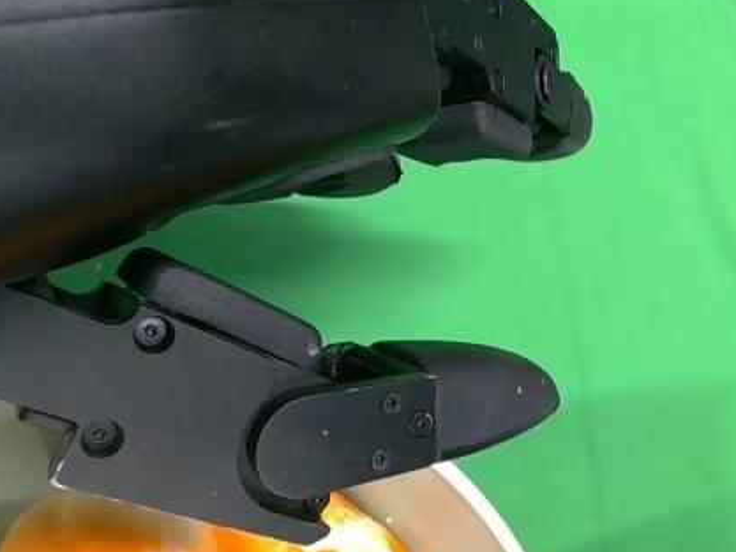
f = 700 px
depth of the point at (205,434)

0.102 m

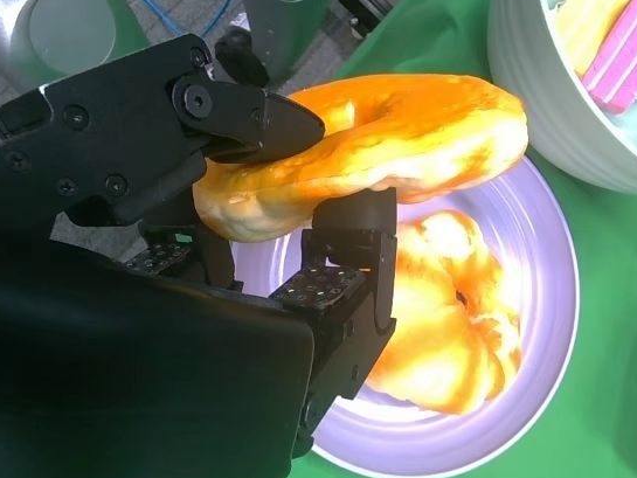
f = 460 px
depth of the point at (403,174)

0.116 m

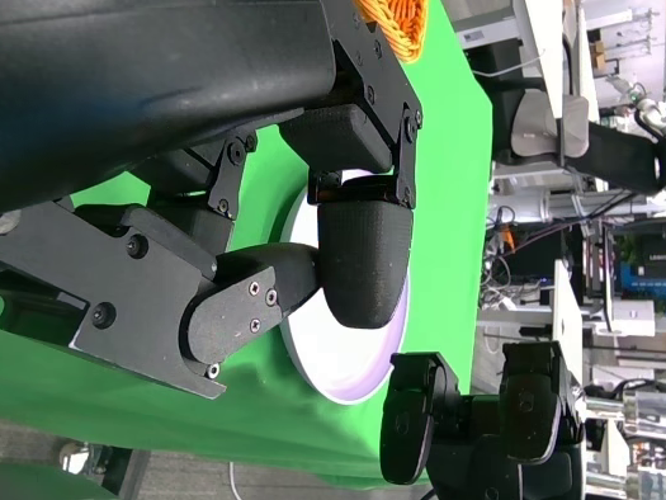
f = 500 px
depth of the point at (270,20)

0.072 m

